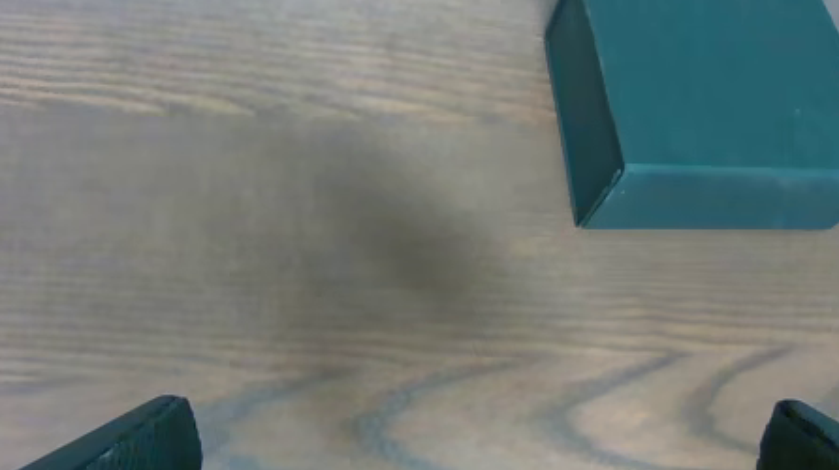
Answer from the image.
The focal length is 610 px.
Compute the lateral displacement of the blue Eclipse gum box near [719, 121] from the center of the fingertips.
(A) 0.156m left
(B) 0.156m right

B

How much further along its pointing direction must the tool tip go to reach the level of the blue Eclipse gum box?
(A) 0.068m
(B) 0.145m
(C) 0.306m
(D) 0.032m

C

